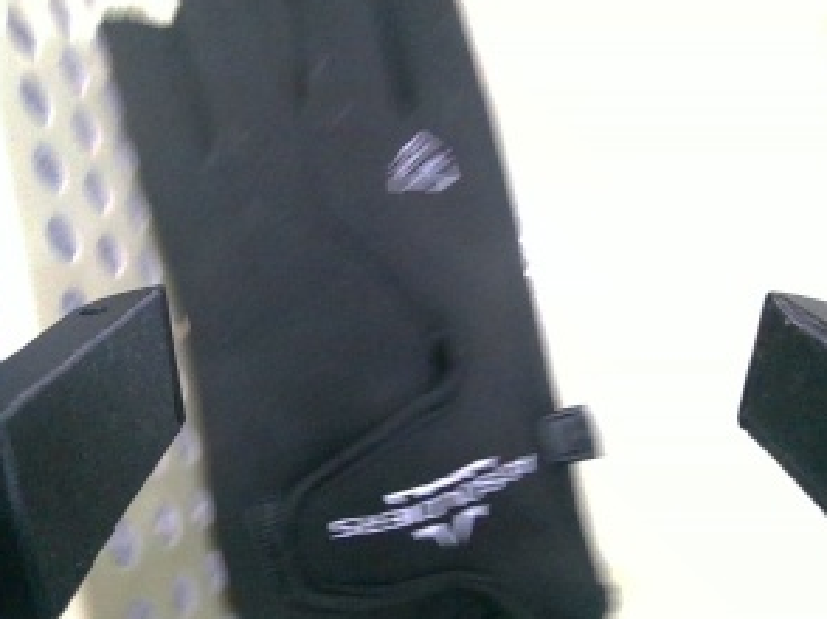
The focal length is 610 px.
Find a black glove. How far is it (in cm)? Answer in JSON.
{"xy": [395, 445], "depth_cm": 14.0}
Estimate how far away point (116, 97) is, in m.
0.152
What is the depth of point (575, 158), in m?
0.182
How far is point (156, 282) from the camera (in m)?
0.152
